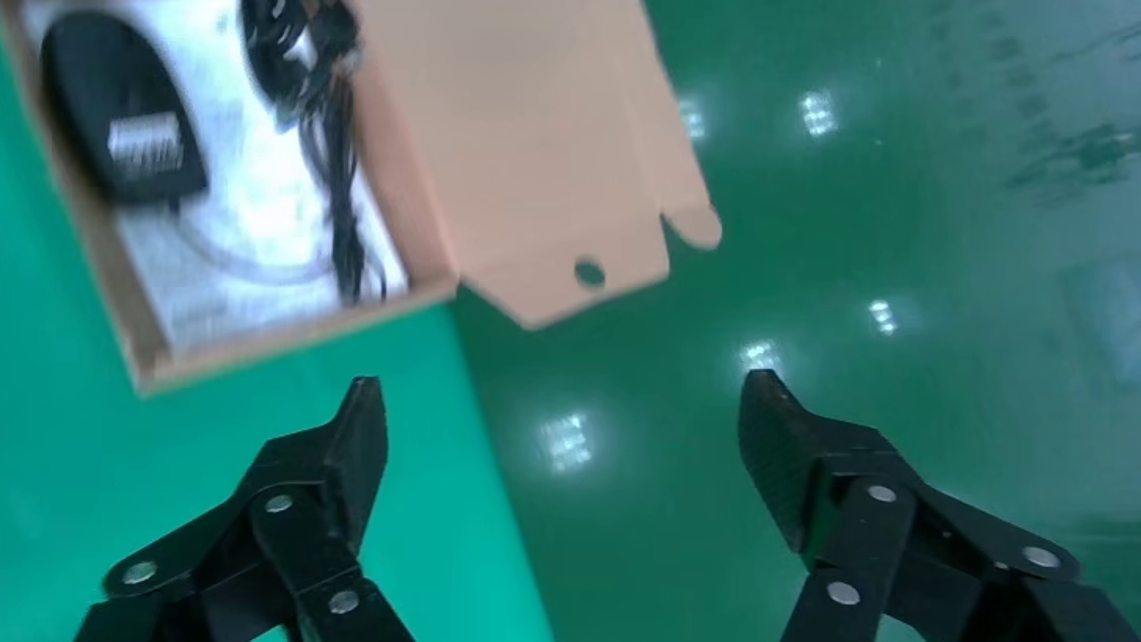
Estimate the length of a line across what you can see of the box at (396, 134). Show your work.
Real size ≈ 39.9 cm
Edge pixels: (58, 191), (671, 88)
Apparent size = sqrt((671 - 58)^2 + (191 - 88)^2) = 622 px
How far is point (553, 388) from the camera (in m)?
0.463
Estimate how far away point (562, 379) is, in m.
0.464
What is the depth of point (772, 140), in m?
0.550
